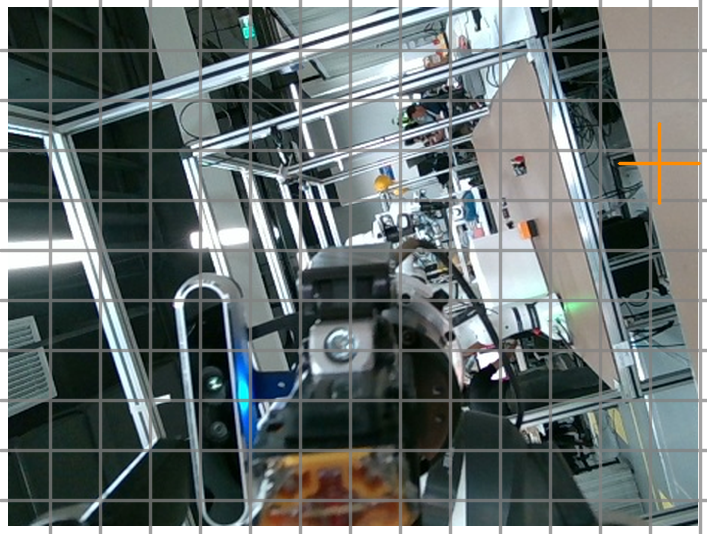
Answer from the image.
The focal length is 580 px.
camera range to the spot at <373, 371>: 211 millimeters.
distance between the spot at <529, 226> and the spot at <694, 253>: 1632 millimeters.
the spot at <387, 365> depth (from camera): 218 millimeters.
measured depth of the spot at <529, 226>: 2601 millimeters.
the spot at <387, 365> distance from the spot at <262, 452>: 54 millimeters.
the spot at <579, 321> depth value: 2155 millimeters.
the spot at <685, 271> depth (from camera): 1048 millimeters.
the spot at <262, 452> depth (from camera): 195 millimeters.
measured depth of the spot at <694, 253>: 989 millimeters.
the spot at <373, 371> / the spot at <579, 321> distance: 2133 millimeters.
